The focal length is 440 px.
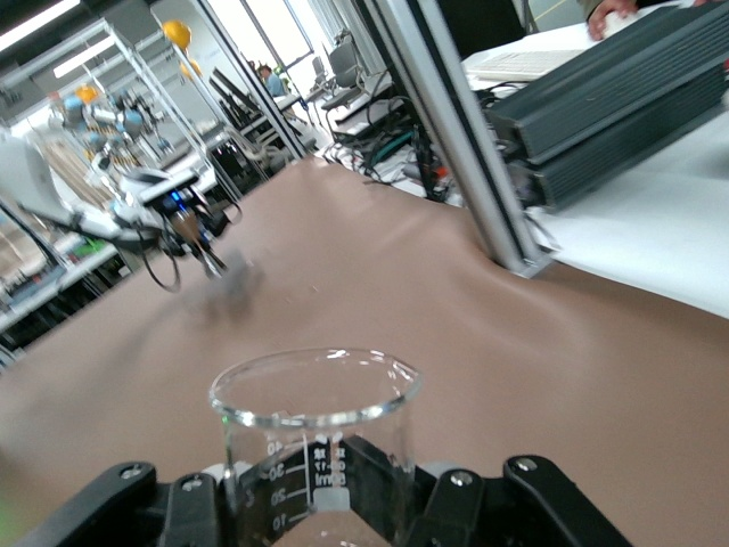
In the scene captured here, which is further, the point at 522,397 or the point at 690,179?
the point at 690,179

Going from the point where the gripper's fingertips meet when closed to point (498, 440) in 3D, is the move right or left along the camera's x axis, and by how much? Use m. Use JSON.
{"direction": "right", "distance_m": 0.108}

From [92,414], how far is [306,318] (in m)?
0.449

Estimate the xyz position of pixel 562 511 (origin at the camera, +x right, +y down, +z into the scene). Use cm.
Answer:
(3.9, 4.7, 8.7)

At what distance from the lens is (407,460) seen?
10.8 cm

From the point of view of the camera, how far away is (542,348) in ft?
1.215

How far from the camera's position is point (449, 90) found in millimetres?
373

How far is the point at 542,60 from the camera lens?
1.008 metres

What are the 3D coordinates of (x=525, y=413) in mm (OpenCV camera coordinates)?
(120, 104, 333)

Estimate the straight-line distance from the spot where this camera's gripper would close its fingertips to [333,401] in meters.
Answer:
0.039

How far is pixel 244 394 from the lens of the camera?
122mm

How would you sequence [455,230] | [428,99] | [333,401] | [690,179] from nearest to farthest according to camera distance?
[333,401]
[428,99]
[690,179]
[455,230]

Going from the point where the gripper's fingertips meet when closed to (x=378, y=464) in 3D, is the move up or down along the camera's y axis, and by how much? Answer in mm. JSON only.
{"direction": "up", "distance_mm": 18}

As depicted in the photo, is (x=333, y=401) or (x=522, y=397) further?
(x=522, y=397)

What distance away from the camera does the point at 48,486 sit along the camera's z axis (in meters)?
0.634

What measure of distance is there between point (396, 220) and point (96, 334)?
90.5 cm

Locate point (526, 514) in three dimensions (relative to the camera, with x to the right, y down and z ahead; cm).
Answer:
(3.5, 5.2, 9.5)

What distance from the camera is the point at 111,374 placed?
0.862 metres

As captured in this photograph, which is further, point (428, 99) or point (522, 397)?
point (428, 99)

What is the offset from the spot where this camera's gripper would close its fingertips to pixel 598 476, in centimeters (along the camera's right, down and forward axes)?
(15.5, 6.6, 10.9)

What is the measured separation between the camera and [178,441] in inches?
21.59

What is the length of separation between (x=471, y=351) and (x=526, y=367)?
5.9 cm

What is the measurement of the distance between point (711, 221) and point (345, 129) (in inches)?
41.83

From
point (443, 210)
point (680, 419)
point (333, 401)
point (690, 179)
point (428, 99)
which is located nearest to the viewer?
point (333, 401)

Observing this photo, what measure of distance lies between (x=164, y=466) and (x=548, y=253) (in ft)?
1.662

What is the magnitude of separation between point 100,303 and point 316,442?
1.585 metres

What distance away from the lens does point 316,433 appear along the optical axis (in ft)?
0.307
